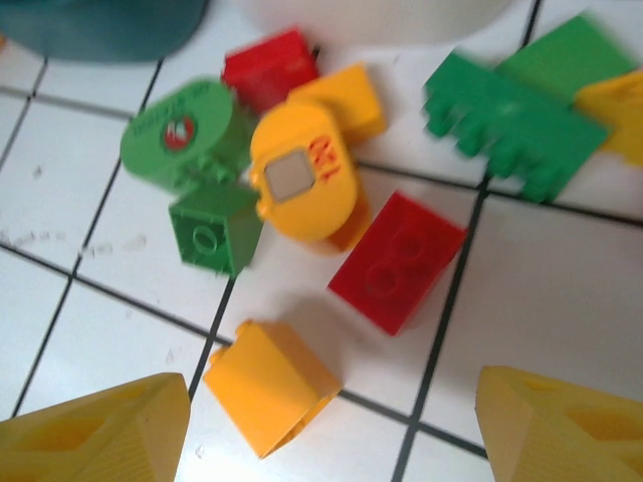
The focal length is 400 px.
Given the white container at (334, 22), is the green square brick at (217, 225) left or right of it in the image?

left

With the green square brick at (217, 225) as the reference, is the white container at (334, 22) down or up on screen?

up

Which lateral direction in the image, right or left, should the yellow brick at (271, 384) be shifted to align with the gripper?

right

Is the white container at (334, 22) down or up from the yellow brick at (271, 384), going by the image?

up

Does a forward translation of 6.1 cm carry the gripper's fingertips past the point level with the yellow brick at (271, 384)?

yes

